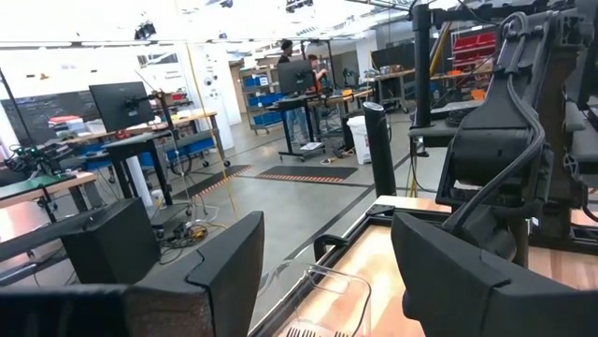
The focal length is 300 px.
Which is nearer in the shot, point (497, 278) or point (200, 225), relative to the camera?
point (497, 278)

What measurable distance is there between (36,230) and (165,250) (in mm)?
930

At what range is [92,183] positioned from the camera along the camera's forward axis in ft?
7.79

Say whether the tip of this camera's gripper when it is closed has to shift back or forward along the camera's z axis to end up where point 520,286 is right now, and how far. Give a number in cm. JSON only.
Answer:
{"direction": "back", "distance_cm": 5.2}

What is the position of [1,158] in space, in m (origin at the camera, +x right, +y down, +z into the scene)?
(-2.611, -0.109, 2.608)

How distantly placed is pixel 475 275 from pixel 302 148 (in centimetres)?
492.4

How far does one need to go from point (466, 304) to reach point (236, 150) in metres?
6.04

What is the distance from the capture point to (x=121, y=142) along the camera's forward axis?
2870mm

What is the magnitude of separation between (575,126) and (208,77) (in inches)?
218.46

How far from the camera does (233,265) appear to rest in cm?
7.0

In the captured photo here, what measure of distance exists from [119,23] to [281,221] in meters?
4.29

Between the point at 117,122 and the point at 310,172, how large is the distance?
2330mm

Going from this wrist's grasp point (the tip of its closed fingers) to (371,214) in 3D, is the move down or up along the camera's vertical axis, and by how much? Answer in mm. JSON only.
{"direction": "down", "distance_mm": 93}

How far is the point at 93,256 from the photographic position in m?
1.95

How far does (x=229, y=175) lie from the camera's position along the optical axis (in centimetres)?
475.3

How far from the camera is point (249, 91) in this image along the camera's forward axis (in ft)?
19.79

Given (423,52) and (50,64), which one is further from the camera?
(50,64)

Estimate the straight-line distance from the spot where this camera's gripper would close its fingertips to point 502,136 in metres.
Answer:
0.23

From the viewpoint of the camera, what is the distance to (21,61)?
155.15 inches

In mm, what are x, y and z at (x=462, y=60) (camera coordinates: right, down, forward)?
(3086, -2117, 5740)

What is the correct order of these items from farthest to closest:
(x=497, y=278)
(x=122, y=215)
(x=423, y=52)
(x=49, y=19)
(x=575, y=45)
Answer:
(x=49, y=19) → (x=122, y=215) → (x=423, y=52) → (x=575, y=45) → (x=497, y=278)

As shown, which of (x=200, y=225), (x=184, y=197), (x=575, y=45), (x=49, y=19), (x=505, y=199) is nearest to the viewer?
(x=505, y=199)

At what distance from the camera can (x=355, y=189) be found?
10.936ft

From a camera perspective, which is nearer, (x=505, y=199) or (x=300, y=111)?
(x=505, y=199)

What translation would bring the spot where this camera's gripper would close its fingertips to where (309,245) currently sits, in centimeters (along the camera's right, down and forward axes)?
(5.4, 56.5, 227.3)

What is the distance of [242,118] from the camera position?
20.790 ft

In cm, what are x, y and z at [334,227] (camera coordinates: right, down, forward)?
(28.8, 48.0, 261.7)
